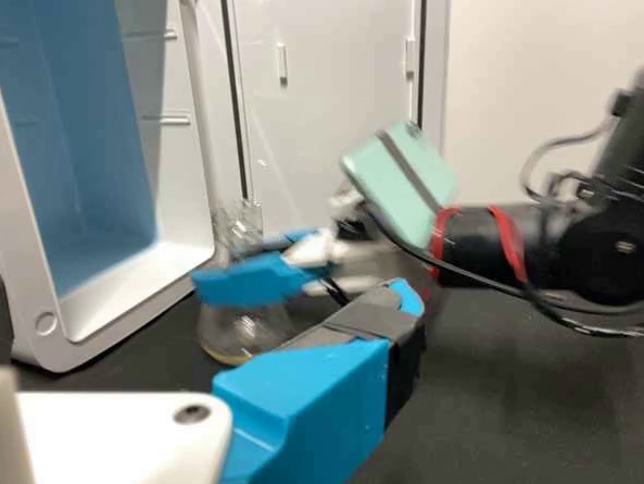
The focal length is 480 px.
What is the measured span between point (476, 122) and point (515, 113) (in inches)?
2.01

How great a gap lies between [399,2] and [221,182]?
28.3 centimetres

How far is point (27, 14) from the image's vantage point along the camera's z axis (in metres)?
0.563

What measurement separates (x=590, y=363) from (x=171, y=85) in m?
0.500

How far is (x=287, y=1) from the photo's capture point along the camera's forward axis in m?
0.526

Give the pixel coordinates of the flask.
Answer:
[239,309]

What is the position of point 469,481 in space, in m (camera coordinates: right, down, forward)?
(0.092, 0.149, 0.305)

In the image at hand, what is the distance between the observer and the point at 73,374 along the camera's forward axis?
17.06 inches

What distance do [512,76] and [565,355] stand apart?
39.3cm

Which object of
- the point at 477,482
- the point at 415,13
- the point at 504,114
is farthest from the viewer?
the point at 504,114

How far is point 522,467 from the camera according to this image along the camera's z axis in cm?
31.4

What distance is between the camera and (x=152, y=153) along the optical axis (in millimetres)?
589

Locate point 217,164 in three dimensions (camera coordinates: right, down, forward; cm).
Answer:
(-12.5, -9.3, 58.6)

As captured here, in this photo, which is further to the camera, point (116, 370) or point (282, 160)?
point (282, 160)

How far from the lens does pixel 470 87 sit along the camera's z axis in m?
0.670

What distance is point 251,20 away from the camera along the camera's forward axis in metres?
0.531

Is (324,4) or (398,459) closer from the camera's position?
(398,459)

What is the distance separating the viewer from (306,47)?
542mm
